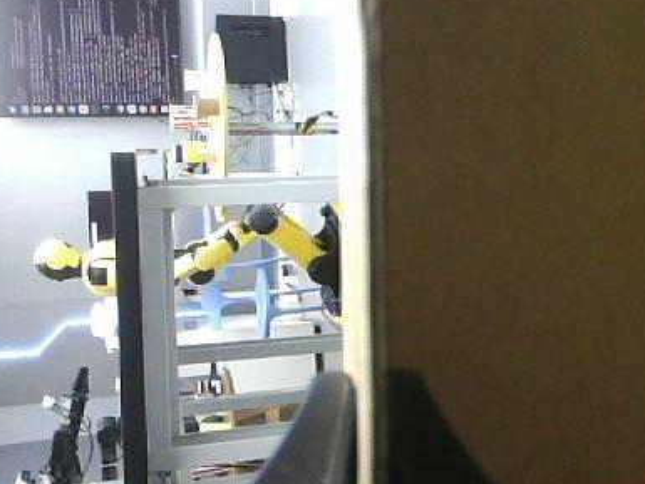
Say which is more distant from the camera: point column 54, row 263 or point column 314, row 97. Format: JSON
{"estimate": "point column 314, row 97"}
Say which is more distant from the camera: point column 389, row 427 or point column 22, row 69. Format: JSON
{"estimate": "point column 22, row 69"}
Say which is more distant from the camera: point column 154, row 391 or point column 32, row 350. Format: JSON
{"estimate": "point column 32, row 350"}
what is distance of point column 22, row 7 to the camera
Use feet. Roughly is fine. Format: JSON
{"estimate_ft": 17}
Give me the direct distance from point column 54, row 263 to point column 32, row 350. Use feet. Roughly is fine. Format: JSON
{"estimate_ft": 7}
Please determine how far apart point column 22, row 7 and point column 314, row 97 are. Use feet. Roughly is fine. Format: JSON
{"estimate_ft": 6}
